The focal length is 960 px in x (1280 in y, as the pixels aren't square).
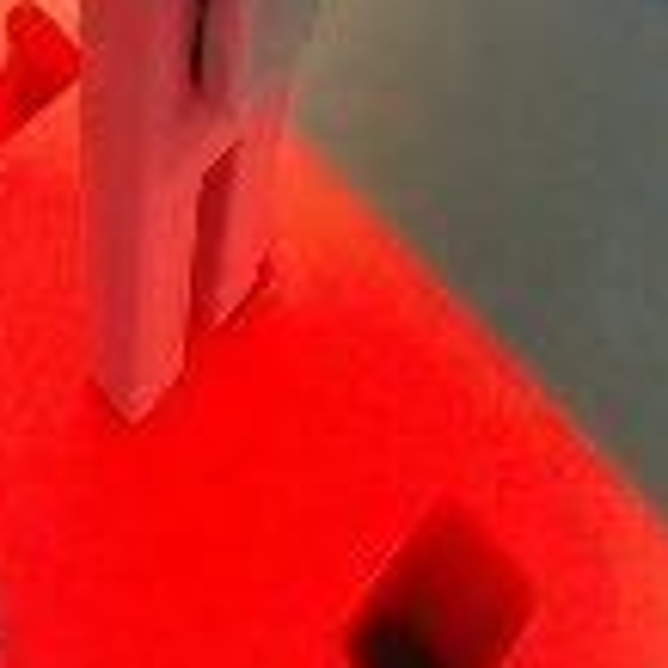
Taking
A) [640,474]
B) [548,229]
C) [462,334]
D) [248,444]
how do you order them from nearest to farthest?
[248,444], [462,334], [640,474], [548,229]

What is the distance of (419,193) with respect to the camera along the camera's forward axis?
0.301 m

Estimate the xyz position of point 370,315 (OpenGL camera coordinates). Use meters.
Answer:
(0.007, 0.003, -0.217)

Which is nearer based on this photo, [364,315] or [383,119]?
[364,315]

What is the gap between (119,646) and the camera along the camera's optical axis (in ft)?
0.578

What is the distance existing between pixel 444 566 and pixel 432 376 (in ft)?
0.099

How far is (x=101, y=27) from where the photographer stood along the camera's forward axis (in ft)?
0.415

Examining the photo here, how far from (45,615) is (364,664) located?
0.275ft

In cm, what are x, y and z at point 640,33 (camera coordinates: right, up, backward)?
(10.3, 7.8, -34.7)

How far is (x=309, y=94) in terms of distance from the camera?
309 mm

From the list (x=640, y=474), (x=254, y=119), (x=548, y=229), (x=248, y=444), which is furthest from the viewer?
(x=548, y=229)

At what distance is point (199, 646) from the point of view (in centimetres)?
18.0

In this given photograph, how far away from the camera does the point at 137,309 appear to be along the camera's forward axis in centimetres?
16.7

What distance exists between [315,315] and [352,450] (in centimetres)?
2.5

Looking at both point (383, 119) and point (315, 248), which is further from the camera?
point (383, 119)

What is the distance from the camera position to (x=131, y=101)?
0.132 meters

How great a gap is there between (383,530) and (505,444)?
0.031 m

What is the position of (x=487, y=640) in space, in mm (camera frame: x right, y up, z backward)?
(30, -47, -215)

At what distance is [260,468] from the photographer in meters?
0.197

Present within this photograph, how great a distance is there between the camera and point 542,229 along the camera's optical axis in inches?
11.96

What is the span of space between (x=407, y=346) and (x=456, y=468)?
23mm

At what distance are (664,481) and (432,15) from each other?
133 millimetres
